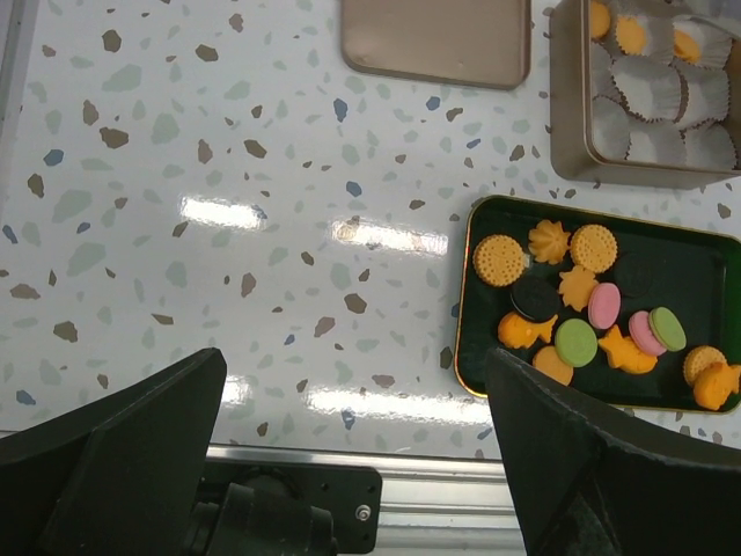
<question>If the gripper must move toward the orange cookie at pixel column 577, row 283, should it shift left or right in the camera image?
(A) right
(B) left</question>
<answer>(A) right</answer>
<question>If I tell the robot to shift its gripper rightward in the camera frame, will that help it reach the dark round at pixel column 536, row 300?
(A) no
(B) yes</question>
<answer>(B) yes</answer>
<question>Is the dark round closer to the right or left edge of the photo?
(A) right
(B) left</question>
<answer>(A) right</answer>
